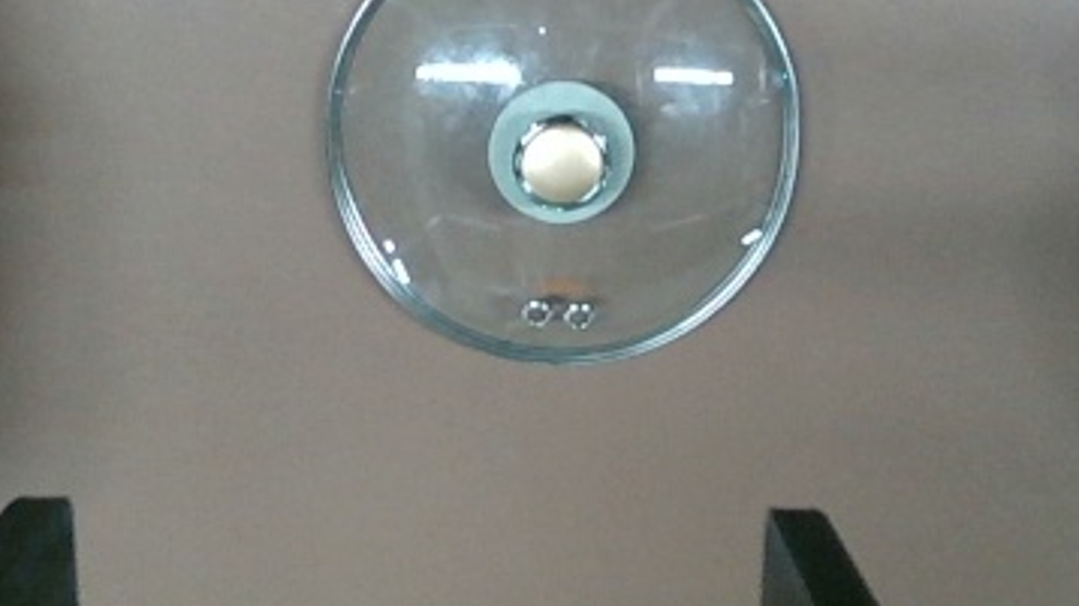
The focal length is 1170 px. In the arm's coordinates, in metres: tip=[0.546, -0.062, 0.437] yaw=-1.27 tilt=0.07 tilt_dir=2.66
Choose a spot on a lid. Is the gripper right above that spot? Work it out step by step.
Lid: at (568, 128)
Where the gripper would land: (515, 141)
Gap right in the picture ≈ 0.026 m
Gap up in the picture ≈ 0.009 m
Picture right, in the arm's axes = (cos(yaw), sin(yaw)) = (cos(-1.27), sin(-1.27)) = (0.296, -0.955)
Picture up, in the arm's axes = (-sin(yaw), cos(yaw)) = (0.955, 0.296)
Move = gap right × picture right + gap up × picture up = 0.026 × (0.296, -0.955) + 0.009 × (0.955, 0.296) = (0.016, -0.022) m
Target = tip + move = (0.546, -0.062) + (0.016, -0.022) = (0.562, -0.084) m
Length of the move = √(0.016² + (-0.022)²) = 0.027 m
Lined up (within 0.02 m)? 0.027 ≥ 0.02, so no
